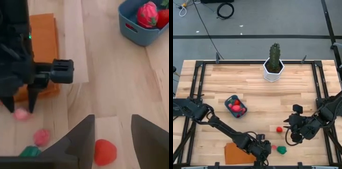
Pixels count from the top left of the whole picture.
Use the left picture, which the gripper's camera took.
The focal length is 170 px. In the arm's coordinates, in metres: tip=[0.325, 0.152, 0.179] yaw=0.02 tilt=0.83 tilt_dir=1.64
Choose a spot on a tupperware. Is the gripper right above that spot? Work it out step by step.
Tupperware: pixel (139, 36)
Where the gripper would land: (113, 152)
Offset right in the picture ≈ 0.066 m
Offset up in the picture ≈ 0.236 m
Picture right, in the arm's axes = (cos(yaw), sin(yaw)) = (cos(0.02), sin(0.02)) = (1.000, 0.020)
Picture up, in the arm's axes = (-sin(yaw), cos(yaw)) = (-0.020, 1.000)
Move = offset right · picture right + offset up · picture up = 0.066 · (1.000, 0.020) + 0.236 · (-0.020, 1.000) = (0.061, 0.237) m
New position = tip + move = (0.325, 0.152) + (0.061, 0.237) = (0.386, 0.389) m
Length of the move = √(0.061² + 0.237²) = 0.245 m
Lined up (within 0.02 m)? 0.245 ≥ 0.02, so no
